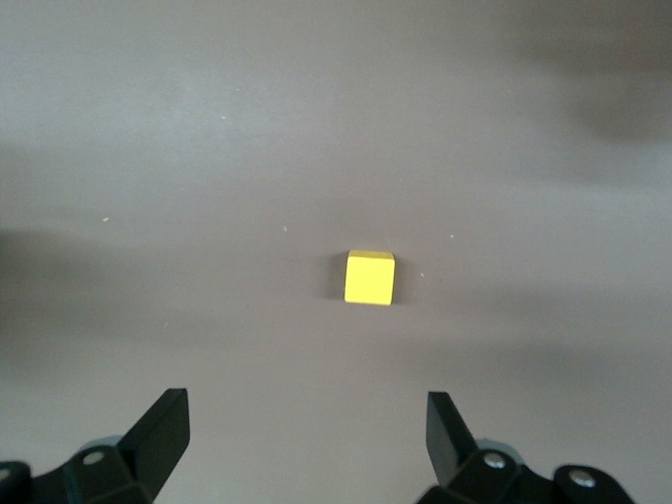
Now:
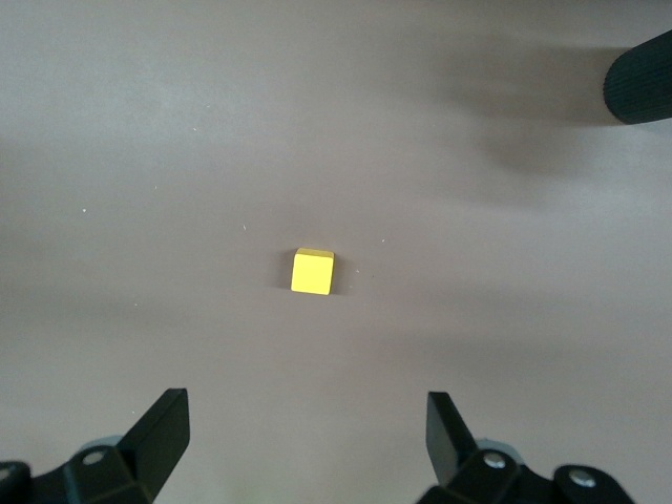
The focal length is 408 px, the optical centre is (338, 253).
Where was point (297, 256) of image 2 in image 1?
[351, 260]
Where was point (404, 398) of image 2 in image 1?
[485, 425]
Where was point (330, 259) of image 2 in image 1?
[391, 262]
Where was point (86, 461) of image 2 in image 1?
on the gripper
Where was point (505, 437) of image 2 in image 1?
[614, 471]
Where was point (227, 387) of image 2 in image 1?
[273, 417]
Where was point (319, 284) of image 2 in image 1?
[379, 292]
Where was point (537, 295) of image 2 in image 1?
[648, 293]
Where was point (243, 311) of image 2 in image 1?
[288, 327]
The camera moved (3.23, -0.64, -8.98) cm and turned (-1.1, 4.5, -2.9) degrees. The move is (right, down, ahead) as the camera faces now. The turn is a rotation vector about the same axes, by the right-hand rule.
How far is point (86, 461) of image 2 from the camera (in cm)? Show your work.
In image 1: it moves with the camera, so can't triangulate
Depth: about 10.3 cm
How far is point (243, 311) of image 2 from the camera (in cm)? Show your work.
In image 1: (288, 327)
Lens distortion: small
With the camera's turn undone = (288, 327) rotated by (1.1, -4.5, 2.9) degrees = (252, 316)
Disparity in x = 252 - 243 = 9 px, too small to triangulate
Depth: about 58.0 cm
